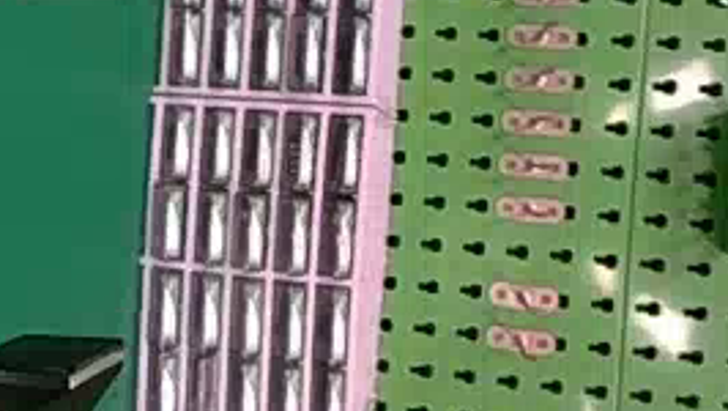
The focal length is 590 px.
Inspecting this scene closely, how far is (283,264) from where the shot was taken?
1.881 ft

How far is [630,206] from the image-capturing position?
25.67 inches

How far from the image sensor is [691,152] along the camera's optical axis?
2.087 ft

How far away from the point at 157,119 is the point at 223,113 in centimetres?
6.9

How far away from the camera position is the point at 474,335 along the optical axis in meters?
0.719

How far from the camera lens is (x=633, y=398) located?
66.5cm

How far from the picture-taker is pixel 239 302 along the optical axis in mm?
587

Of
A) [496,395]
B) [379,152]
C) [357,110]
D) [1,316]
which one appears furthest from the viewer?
[496,395]

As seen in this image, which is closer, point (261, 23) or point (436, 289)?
point (261, 23)

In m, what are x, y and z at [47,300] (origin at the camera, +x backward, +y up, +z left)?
(-0.474, -0.073, 0.245)

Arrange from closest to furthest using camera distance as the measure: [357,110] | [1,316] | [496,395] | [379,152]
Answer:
[1,316] → [357,110] → [379,152] → [496,395]

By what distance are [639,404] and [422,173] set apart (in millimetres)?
354

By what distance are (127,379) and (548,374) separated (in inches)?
17.69

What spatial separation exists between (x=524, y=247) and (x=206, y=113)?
391 mm

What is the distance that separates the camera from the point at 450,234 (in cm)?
69.3

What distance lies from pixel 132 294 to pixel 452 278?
0.344m

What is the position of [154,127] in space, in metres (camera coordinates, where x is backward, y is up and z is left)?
(-0.588, 0.078, 0.206)

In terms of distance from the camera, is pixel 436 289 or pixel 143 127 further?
pixel 436 289

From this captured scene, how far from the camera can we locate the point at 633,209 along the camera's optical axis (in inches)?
25.66

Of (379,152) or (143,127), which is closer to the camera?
(143,127)

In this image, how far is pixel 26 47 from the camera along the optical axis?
1.380ft

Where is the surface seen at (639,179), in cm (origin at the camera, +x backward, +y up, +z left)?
(-64.8, 2.9, -30.9)

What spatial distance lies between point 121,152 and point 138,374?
224mm
